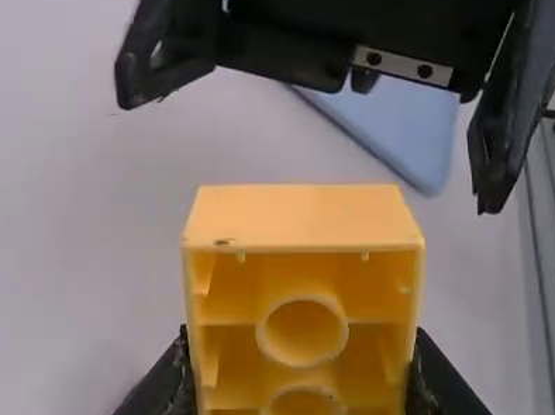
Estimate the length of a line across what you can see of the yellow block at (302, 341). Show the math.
Actual size ≈ 3.1 cm
Edges: (190, 341), (413, 341)
Size in pixels = 413 - 190 = 223 px
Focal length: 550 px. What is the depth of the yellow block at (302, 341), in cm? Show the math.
Distance = focal length × actual size / size in pixels = 550 × 3.1 / 223 = 7.6 cm
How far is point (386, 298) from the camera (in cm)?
7.4
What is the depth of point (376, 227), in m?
0.07
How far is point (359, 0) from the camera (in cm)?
19.1
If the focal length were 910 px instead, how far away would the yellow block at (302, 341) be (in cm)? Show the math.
Distance = focal length × actual size / size in pixels = 910 × 3.1 / 223 = 12.7 cm
